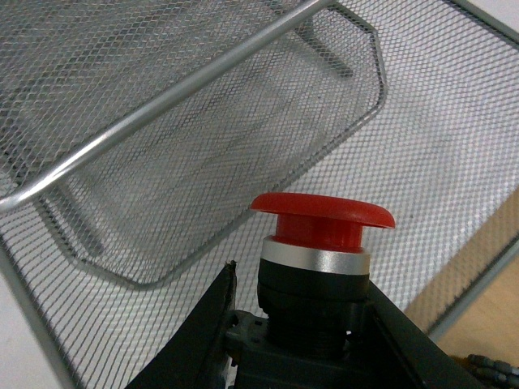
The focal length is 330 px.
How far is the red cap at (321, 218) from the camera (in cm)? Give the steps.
Physical span ≈ 1.3 cm
Opposite edges: (318, 248), (325, 196)
Apparent span = √((325 - 318)² + (248 - 196)²) = 52 px
Depth = focal length · physical span / apparent span = 330 · 1.3 / 52 = 8.2 cm
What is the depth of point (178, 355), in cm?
6.6
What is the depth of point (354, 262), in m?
0.078
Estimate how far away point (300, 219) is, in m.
0.082
